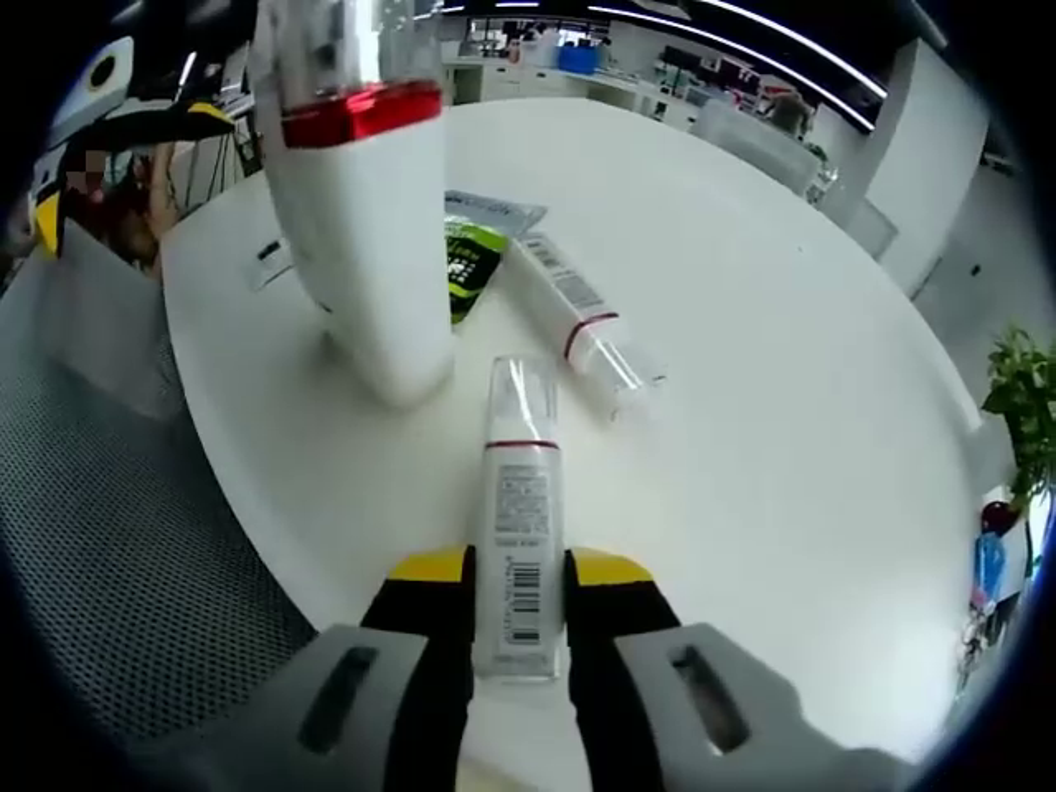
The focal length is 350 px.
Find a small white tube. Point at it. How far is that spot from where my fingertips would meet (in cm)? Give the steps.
Where the fingertips would meet: at (553, 537), depth: about 12.8 cm
Small white tube: at (522, 520), depth: about 10.2 cm
Ahead = object depth - fingertip depth = 10.2 - 12.8 = -2.6 cm
Right of the fingertips: about -1.2 cm
Down from the fingertips: about -1.7 cm
Total distance = sqrt(ahead^2 + right^2 + down^2) = sqrt((-2.6)^2 + (-1.2)^2 + (-1.7)^2) = 3.3 cm
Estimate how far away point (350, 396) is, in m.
0.15
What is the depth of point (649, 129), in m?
0.60
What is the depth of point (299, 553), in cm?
11.0
